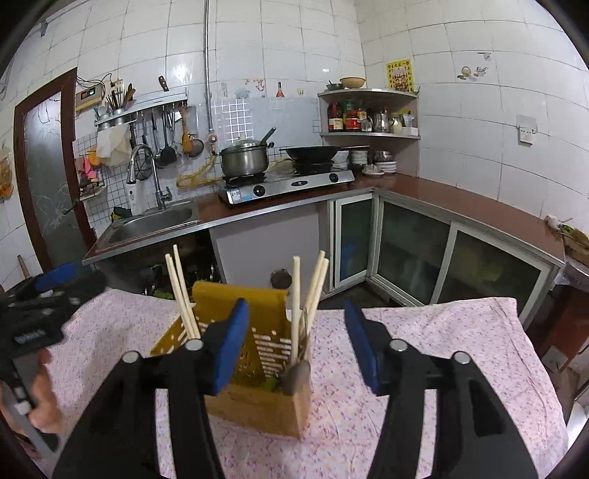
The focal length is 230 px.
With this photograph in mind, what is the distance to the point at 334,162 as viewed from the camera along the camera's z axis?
1.39 m

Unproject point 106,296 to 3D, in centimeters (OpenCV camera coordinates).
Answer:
(-50.9, 14.5, 44.0)

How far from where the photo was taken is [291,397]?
14.3 centimetres

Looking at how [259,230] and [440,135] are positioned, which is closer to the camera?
[259,230]

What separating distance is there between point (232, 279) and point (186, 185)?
2.146ft

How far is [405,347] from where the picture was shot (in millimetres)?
70

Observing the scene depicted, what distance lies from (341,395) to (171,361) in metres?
0.27

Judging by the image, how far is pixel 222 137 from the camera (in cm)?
126.9

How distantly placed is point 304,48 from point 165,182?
139.0 cm

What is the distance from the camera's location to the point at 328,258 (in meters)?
1.28

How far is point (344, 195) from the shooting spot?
1150mm

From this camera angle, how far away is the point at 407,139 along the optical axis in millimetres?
1458

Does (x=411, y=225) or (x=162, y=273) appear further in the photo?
(x=162, y=273)

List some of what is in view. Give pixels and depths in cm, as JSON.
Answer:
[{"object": "L-shaped brown counter", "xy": [460, 199], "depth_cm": 97.9}, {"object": "corner shelf", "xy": [368, 111], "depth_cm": 149.5}, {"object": "pot", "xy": [245, 158], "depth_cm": 102.8}, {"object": "gas stove", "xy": [287, 184], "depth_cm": 106.0}, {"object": "spoon", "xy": [296, 372], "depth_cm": 15.8}, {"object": "sink", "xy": [155, 225], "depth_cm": 92.3}]

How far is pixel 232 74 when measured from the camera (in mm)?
1129

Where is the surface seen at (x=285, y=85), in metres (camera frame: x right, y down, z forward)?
(-0.068, -1.100, 1.319)

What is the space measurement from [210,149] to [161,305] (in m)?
1.12

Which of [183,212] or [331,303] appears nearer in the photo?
[183,212]
